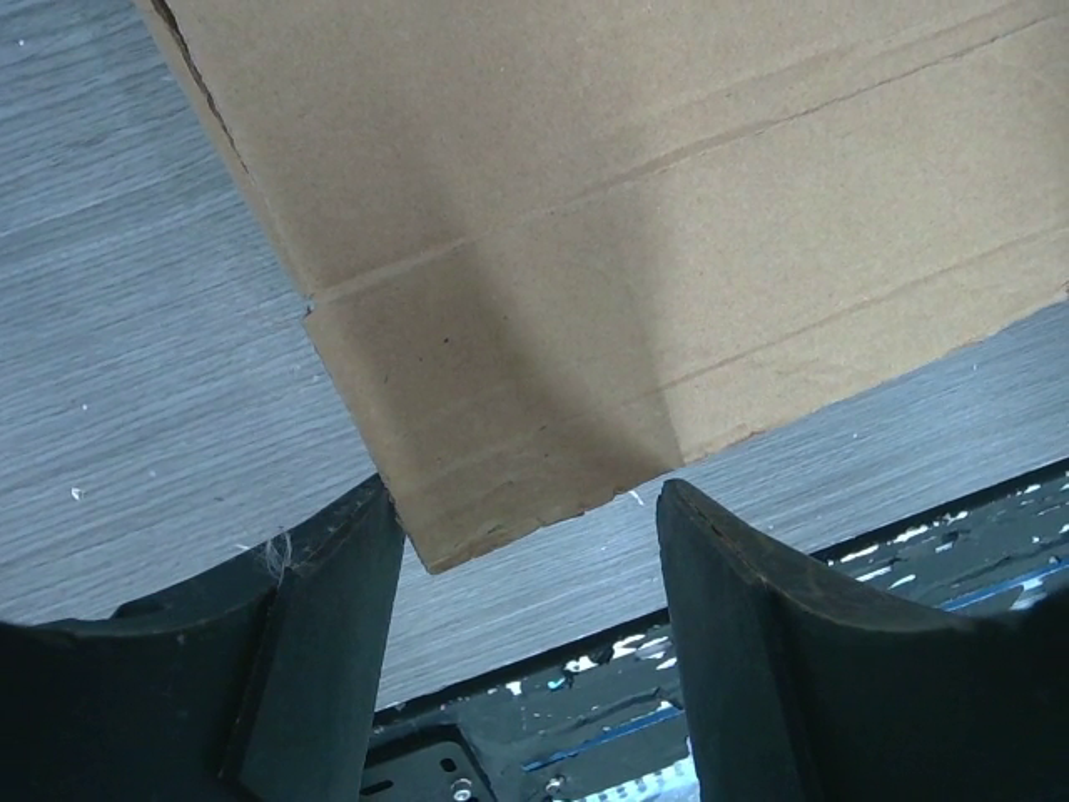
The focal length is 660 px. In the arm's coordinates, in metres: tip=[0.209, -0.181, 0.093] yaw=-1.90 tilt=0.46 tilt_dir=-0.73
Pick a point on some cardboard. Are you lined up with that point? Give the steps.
Cardboard: at (595, 241)
Spot straight below the gripper: (525, 478)
Gap right in the image: about 0.009 m
Gap up in the image: about 0.056 m
Image right, in the arm's axes = (cos(yaw), sin(yaw)) = (cos(-1.90), sin(-1.90)) = (-0.323, -0.946)
Image up, in the arm's axes = (-sin(yaw), cos(yaw)) = (0.946, -0.323)
Move = gap right * image right + gap up * image up = 0.009 * (-0.323, -0.946) + 0.056 * (0.946, -0.323) = (0.050, -0.027) m
Goal = tip + move = (0.209, -0.181) + (0.050, -0.027) = (0.259, -0.208) m
Distance to move = sqrt(0.050^2 + (-0.027)^2) = 0.057 m
Lined up (within 0.02 m)? 0.057 >= 0.02, so no
